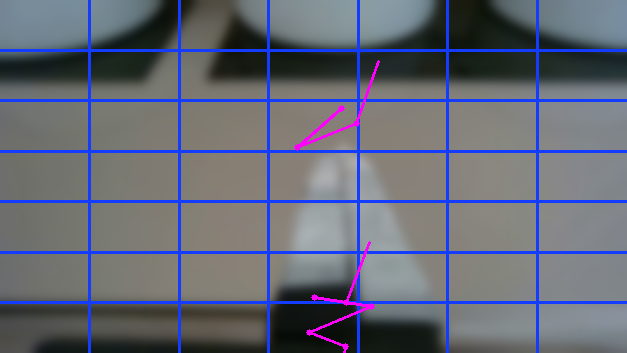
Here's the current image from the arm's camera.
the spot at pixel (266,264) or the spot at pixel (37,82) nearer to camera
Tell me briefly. The spot at pixel (266,264) is closest.
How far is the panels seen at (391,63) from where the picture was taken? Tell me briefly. 39.3 centimeters or so.
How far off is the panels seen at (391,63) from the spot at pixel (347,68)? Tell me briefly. About 5.7 centimeters.
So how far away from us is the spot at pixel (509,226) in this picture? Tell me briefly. 25.5 centimeters.
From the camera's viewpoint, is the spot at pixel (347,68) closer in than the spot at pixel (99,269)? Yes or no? No.
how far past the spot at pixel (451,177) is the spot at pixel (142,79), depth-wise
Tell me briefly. I'd say 10.3 centimeters.
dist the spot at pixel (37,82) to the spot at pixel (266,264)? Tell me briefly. About 39.5 centimeters apart.
